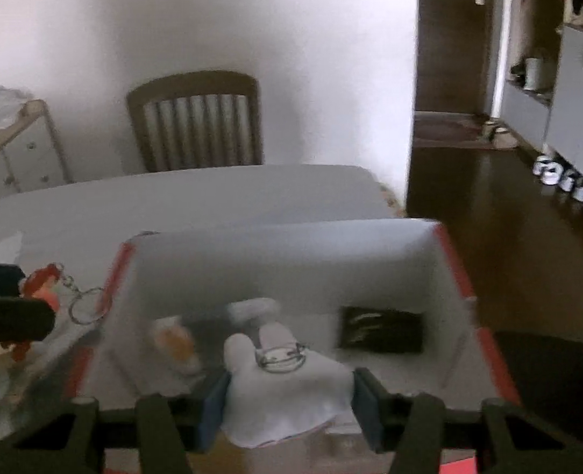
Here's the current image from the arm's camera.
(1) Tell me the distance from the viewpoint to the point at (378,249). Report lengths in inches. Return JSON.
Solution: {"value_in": 13.8}
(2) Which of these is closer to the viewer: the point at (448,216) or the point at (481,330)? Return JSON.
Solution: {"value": "point at (481,330)"}
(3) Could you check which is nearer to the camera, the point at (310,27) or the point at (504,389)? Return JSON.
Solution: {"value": "point at (504,389)"}
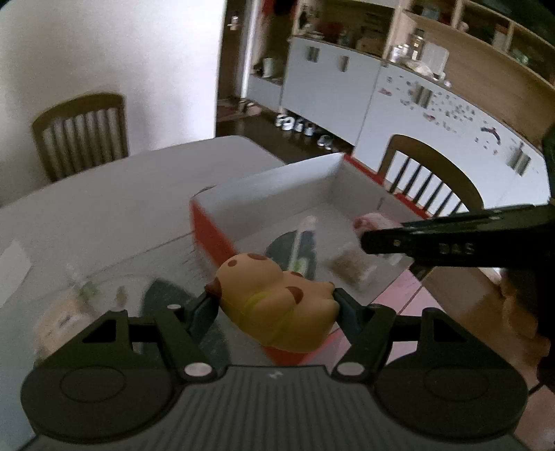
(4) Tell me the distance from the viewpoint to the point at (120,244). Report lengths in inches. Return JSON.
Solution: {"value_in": 14.0}
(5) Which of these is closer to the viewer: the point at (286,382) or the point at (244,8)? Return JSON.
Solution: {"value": "point at (286,382)"}
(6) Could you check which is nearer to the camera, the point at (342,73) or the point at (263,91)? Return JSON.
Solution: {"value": "point at (342,73)"}
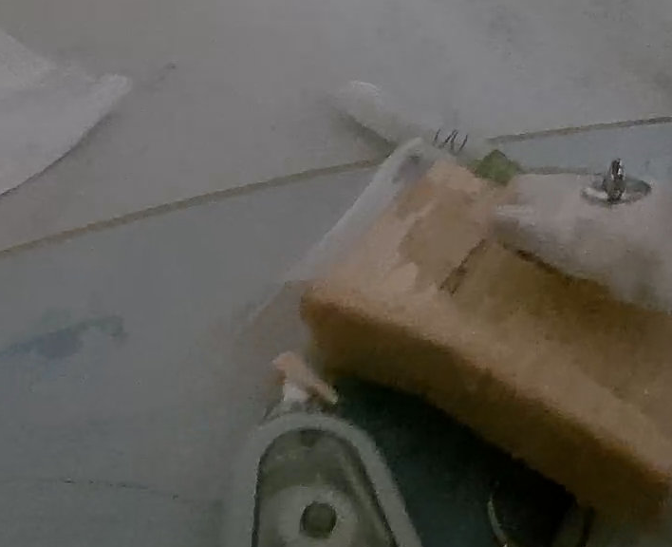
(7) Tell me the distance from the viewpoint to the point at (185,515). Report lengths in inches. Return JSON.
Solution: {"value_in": 6.2}
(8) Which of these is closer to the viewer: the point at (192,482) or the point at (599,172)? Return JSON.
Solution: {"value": "point at (192,482)"}
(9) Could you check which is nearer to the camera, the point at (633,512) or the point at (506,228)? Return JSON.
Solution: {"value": "point at (633,512)"}
